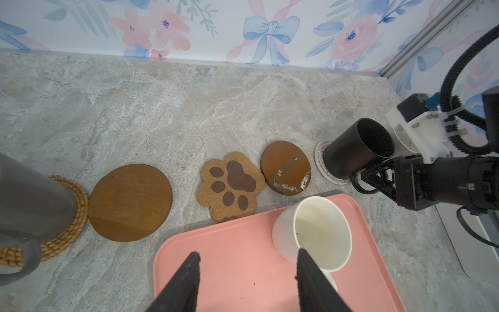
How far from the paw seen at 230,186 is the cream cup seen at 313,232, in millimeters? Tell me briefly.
Looks like 148mm.
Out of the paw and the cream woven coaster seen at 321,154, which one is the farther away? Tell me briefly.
Probably the cream woven coaster.
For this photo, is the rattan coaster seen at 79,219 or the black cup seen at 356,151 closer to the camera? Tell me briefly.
That would be the rattan coaster.
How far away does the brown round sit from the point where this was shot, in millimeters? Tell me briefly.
About 254mm from the camera.
